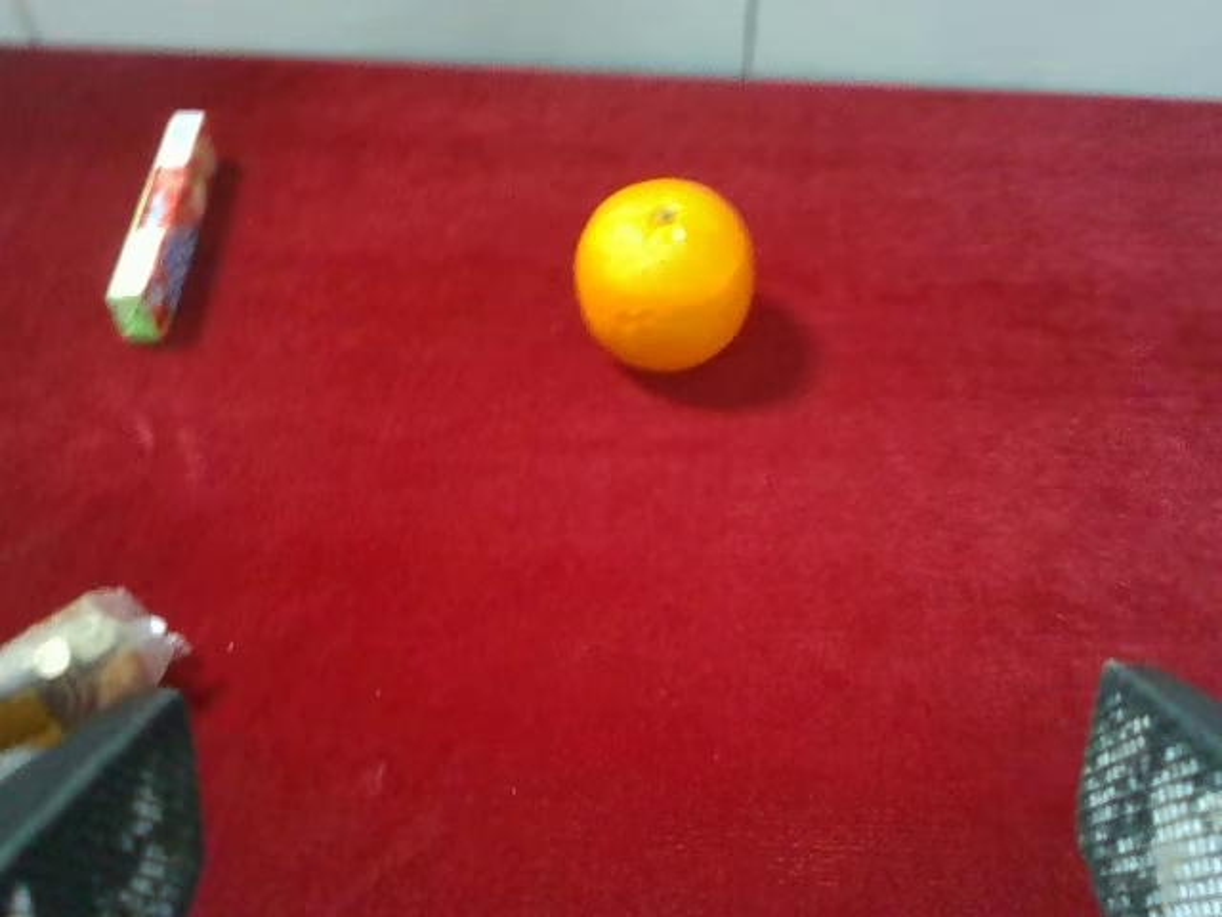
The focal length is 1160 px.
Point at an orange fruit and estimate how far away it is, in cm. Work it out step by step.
Location: (663, 266)
Edges: (664, 178), (664, 369)
Apparent span = 369 - 178 = 191 px
True span ≈ 7.7 cm
Distance from the camera = focal length × true span / apparent span = 1160 × 7.7 / 191 = 46.8 cm
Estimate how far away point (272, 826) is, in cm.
38.6
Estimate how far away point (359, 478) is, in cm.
47.0
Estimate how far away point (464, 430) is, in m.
0.48
